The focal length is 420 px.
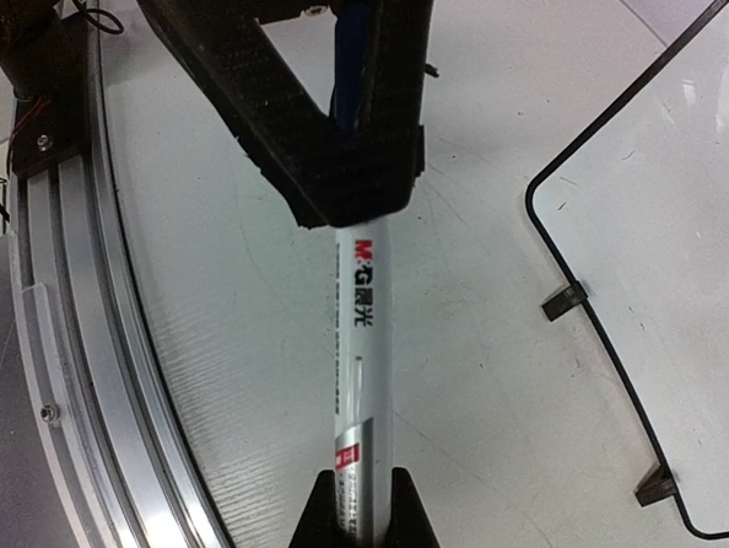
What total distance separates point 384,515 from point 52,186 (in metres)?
0.319

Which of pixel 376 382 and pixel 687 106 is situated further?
pixel 687 106

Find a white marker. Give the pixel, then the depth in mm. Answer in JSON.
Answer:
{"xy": [365, 356], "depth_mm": 71}

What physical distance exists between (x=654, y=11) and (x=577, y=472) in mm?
683

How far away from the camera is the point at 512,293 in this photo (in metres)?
0.276

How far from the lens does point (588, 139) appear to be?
22.3cm

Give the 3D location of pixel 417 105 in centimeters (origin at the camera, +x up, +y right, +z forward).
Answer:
(3.2, 1.0, 7.5)

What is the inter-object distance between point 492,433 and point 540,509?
0.063 meters

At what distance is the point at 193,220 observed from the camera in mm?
266

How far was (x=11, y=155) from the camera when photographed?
0.810 feet

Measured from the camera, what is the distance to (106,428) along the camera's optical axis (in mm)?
203

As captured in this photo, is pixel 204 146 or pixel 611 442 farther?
pixel 204 146

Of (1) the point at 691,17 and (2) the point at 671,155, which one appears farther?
(1) the point at 691,17

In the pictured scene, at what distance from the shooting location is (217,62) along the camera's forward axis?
0.206ft

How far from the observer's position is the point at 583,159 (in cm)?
23.1

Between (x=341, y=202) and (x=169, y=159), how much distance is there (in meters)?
0.258

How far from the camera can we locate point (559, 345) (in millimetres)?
266

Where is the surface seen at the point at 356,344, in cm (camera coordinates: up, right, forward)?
(-1.2, -0.1, 7.2)
